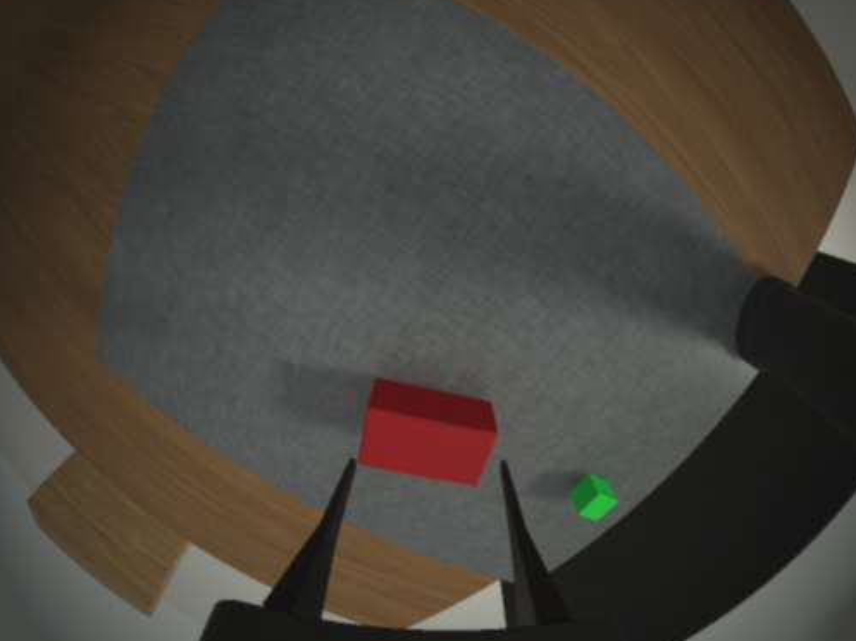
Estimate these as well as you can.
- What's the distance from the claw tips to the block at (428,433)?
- 2.4 in
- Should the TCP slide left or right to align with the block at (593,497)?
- right
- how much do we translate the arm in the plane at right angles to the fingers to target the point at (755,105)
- 10.7 in right, then 9.6 in up
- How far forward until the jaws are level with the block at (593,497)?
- 3.0 in
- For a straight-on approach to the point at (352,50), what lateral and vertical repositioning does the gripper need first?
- 2.1 in left, then 9.1 in up
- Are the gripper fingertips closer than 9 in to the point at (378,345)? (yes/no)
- yes
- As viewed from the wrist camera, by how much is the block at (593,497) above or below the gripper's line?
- 4.4 in down
